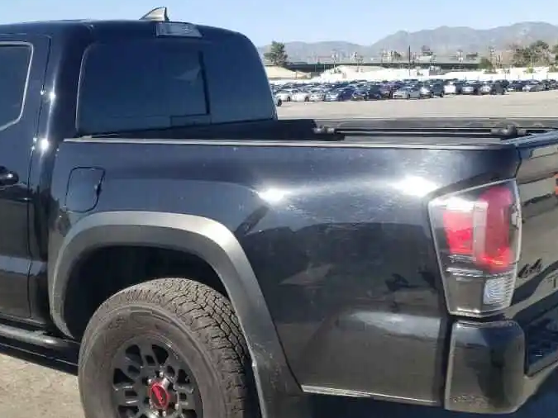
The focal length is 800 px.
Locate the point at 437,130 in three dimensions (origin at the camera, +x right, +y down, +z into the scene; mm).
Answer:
(855, -431, 4474)

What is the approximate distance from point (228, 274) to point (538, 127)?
6.62 feet

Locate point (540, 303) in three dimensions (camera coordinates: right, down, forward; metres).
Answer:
(0.91, 0.33, 2.96)

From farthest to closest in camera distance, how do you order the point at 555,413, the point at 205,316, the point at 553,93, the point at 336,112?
1. the point at 553,93
2. the point at 336,112
3. the point at 555,413
4. the point at 205,316

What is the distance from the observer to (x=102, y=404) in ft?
10.9

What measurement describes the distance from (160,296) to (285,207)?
66 cm

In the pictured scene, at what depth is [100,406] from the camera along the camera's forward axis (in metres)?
3.32

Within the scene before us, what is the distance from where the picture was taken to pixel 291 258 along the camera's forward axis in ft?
9.11

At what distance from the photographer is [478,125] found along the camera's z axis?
4.50 m

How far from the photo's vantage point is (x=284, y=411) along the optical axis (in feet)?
9.44

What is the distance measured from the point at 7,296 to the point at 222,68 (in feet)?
5.68

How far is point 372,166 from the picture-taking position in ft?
8.70

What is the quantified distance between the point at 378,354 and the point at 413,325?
16cm

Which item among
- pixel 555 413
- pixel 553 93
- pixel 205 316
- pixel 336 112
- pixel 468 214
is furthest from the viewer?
pixel 553 93

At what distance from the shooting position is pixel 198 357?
2.97m

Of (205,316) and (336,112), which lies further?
(336,112)

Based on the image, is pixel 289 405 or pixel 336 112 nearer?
pixel 289 405

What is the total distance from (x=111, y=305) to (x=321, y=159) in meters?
1.11

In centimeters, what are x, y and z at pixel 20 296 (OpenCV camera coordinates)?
(-119, 40, 359)

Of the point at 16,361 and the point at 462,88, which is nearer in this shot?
the point at 16,361

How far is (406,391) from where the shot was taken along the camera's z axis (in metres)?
2.68

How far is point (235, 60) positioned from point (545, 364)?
2511 millimetres

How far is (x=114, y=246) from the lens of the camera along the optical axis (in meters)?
3.24
